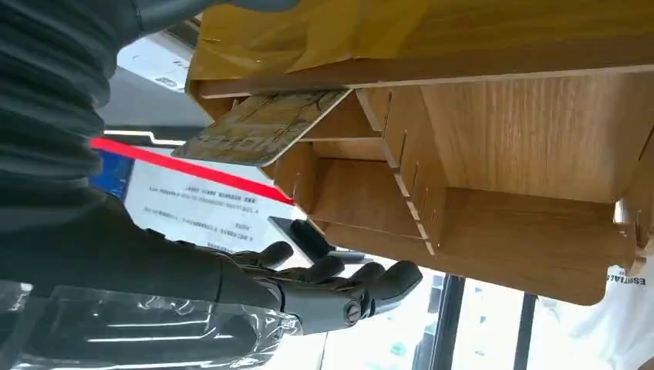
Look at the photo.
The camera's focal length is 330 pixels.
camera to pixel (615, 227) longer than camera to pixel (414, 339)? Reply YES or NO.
NO.
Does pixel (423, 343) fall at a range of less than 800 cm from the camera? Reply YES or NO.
YES.
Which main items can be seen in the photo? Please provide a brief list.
Black robotic hand, wooden organizer, patterned card, printed board, clear plastic
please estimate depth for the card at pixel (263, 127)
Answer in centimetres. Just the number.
12.0
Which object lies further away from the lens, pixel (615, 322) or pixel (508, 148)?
pixel (615, 322)
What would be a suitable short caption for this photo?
Robotic hand beside a wooden compartment organizer
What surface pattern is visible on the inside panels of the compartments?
The panels show a brown wood-grain pattern.
